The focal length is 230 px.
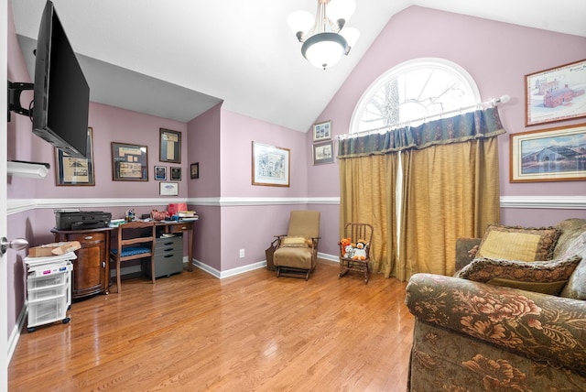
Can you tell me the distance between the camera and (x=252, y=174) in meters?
3.44

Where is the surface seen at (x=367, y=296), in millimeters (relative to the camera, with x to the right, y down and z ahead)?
(831, 1117, 2520)

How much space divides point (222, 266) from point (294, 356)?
179 centimetres

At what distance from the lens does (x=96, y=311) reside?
2.17 meters

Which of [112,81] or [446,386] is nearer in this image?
[446,386]

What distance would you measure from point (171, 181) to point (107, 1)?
7.53ft

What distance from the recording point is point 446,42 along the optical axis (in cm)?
274

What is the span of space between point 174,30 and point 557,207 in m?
4.04

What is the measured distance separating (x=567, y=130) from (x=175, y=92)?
413cm

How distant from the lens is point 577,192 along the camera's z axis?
205cm

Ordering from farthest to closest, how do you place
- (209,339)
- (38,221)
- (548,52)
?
(38,221)
(548,52)
(209,339)

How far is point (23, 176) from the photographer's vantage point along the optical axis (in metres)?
1.40

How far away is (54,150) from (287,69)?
3.02 m

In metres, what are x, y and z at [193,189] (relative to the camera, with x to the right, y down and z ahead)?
(-1.62, -0.11, 3.69)

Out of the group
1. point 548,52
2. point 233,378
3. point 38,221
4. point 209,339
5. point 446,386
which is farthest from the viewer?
point 38,221

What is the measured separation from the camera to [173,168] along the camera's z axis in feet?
12.1

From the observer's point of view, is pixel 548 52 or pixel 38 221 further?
pixel 38 221

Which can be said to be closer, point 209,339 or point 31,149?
point 209,339

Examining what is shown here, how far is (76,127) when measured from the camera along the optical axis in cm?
151

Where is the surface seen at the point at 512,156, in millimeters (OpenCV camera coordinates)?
(2259, -410, 2330)

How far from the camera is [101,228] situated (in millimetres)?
2473

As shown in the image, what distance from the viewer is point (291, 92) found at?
3385 mm

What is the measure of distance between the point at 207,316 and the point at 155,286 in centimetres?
113
